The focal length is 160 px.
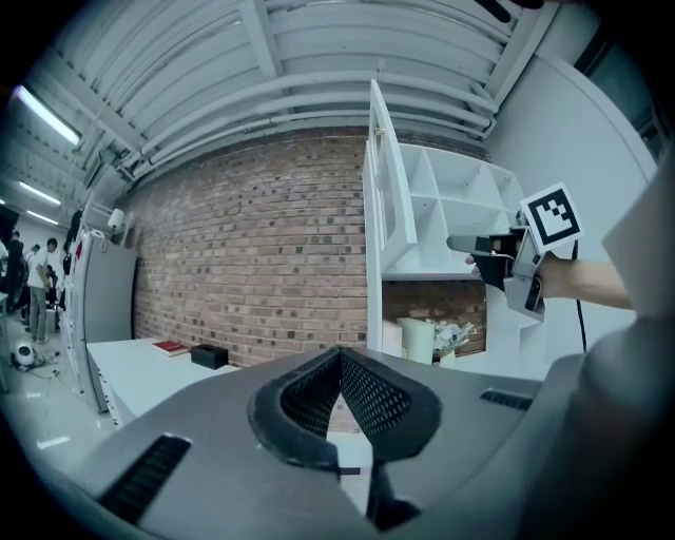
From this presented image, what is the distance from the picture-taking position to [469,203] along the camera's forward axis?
0.57m

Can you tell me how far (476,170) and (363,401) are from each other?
1195 millimetres

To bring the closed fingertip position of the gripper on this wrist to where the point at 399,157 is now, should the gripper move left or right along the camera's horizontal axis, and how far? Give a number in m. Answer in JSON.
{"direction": "right", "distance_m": 0.123}

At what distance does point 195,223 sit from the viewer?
3.085 feet

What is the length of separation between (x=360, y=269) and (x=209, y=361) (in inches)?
38.47

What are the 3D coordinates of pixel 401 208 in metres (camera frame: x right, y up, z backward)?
(0.115, 0.114, -0.277)

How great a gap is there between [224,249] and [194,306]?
17.29 inches

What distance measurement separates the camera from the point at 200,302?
83.6 centimetres

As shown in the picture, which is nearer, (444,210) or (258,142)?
(444,210)

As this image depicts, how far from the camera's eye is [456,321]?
77.6cm

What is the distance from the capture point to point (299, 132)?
41.86 inches

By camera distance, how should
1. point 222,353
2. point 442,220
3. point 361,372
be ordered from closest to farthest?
point 361,372, point 442,220, point 222,353

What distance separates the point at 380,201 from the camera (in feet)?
1.78

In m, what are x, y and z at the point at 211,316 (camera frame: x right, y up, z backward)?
(-0.799, -0.299, -0.819)

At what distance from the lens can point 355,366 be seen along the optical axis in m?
0.09

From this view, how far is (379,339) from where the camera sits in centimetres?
49.3

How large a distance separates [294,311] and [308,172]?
89.3 centimetres

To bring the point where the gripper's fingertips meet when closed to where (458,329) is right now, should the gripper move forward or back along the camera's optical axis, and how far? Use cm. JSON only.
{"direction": "forward", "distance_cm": 39.0}

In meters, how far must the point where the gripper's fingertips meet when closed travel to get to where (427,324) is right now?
0.52

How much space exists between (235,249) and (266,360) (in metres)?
0.68

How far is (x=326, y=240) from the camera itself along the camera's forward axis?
0.88 m

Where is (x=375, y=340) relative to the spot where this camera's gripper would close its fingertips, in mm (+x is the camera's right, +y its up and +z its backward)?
(119, -195, -413)

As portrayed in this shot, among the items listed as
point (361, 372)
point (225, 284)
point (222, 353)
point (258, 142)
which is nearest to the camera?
point (361, 372)

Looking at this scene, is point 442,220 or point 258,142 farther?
point 258,142

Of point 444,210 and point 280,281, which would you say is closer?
point 444,210

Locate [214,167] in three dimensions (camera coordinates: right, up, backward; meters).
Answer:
(-1.086, 0.888, -1.037)

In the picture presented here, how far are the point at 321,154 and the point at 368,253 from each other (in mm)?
847
